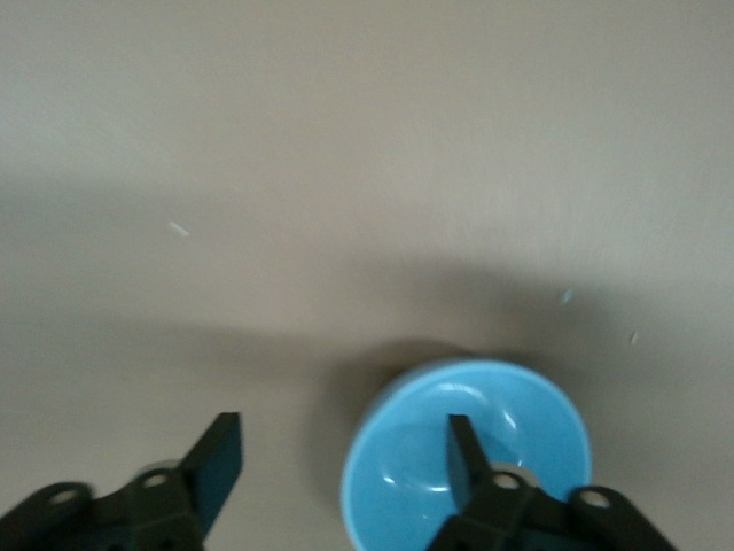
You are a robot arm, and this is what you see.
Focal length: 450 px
How far do I shift left or right to line up with the blue bowl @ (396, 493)? A rough figure will do.
1 inch to the right or so.
How far must the end effector move forward until its tips are level with the blue bowl? A rough figure will do.
3 inches or so.
My camera shows the blue bowl; should I move up or down in this frame to point straight at it?
Go down to aim at the blue bowl.
